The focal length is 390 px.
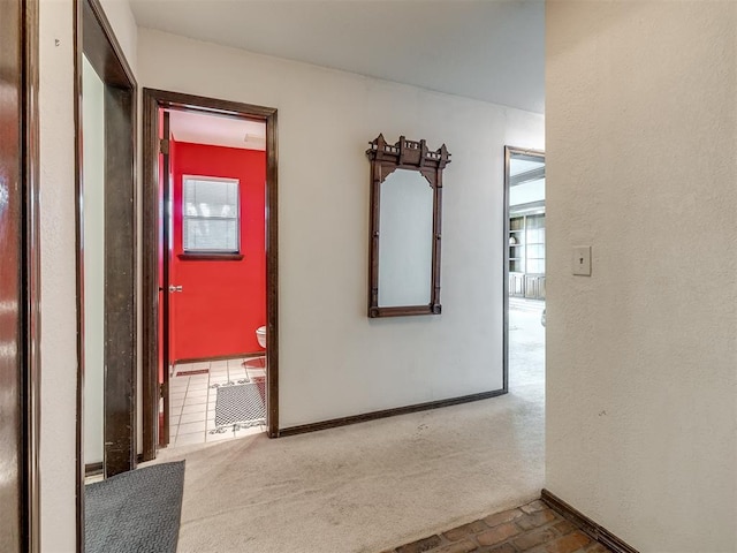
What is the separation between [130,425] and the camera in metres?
2.04

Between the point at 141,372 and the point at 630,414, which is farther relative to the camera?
the point at 141,372

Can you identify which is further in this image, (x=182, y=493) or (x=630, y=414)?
(x=182, y=493)

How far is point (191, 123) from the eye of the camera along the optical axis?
3.62m

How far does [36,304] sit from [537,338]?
5.83m

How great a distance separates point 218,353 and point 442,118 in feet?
11.1

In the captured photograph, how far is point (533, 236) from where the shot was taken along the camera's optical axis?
923 cm

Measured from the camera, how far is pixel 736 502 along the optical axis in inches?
46.7

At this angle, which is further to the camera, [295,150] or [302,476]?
[295,150]

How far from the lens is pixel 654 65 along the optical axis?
1.38m

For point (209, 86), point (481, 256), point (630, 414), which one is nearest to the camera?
point (630, 414)

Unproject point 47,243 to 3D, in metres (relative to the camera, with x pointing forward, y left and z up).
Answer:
(1.04, 0.87, 0.09)

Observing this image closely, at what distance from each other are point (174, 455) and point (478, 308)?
2369 millimetres

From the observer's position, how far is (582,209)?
1.66 meters

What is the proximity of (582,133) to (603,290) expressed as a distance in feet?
2.21

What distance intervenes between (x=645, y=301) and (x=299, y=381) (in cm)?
196

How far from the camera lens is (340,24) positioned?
6.95 feet

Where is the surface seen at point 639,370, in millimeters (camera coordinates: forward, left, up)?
(1444, -1013, -350)

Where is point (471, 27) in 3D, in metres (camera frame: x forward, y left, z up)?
(2.14, -0.57, 1.38)

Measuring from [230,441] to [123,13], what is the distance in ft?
7.89

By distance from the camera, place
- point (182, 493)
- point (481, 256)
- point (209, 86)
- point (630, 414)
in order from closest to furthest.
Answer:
1. point (630, 414)
2. point (182, 493)
3. point (209, 86)
4. point (481, 256)

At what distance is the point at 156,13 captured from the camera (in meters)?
2.03

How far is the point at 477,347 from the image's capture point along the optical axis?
10.4 ft
